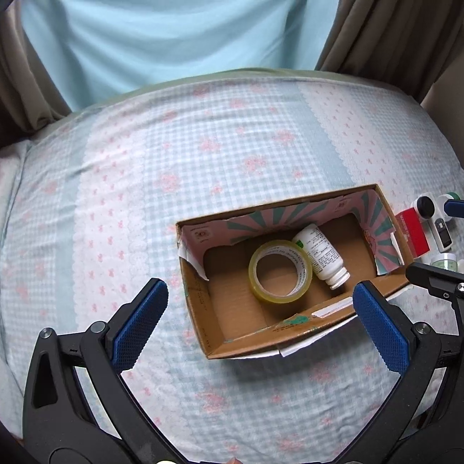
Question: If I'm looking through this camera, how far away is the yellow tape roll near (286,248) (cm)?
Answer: ~34 cm

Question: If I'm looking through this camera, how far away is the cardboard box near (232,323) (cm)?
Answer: ~31 cm

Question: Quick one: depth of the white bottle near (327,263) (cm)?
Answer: ~32 cm

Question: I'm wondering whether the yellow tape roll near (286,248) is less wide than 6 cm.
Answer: No

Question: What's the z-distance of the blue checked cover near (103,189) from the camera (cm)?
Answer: ~38 cm

